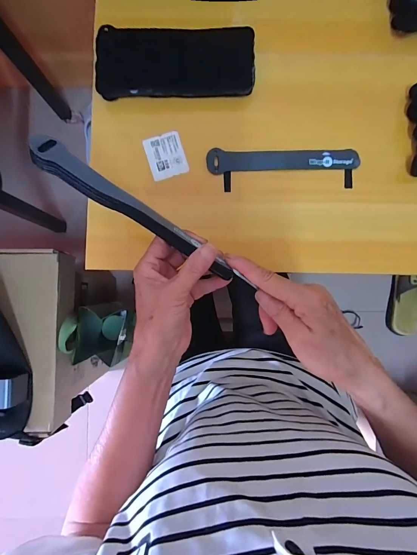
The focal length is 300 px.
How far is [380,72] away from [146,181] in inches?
14.45

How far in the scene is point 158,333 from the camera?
249mm

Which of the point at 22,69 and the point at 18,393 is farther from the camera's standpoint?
the point at 22,69

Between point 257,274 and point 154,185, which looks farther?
point 154,185

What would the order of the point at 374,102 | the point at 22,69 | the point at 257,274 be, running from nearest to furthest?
the point at 257,274, the point at 374,102, the point at 22,69

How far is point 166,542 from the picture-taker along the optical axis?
0.18 meters

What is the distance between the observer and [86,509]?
10.88 inches

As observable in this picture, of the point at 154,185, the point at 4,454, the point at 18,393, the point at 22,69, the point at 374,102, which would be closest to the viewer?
the point at 154,185

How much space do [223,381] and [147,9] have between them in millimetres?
524

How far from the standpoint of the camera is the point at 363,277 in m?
0.86

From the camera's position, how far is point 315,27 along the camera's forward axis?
418mm

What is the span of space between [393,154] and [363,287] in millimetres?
509

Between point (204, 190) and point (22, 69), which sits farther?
point (22, 69)

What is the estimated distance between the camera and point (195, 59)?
1.324 feet

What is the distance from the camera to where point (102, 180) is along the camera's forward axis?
26.5 cm

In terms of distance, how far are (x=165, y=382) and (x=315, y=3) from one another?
1.762 ft

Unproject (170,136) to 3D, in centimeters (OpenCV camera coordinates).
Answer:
(-5.2, -19.0, 40.0)

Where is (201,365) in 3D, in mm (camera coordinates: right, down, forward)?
(-11, 126, 425)

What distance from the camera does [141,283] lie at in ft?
0.89

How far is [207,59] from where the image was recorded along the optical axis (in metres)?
0.40

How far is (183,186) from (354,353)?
0.928 feet

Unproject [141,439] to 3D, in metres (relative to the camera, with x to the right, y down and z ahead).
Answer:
(-0.064, 0.154, 0.283)

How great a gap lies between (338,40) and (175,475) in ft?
1.84
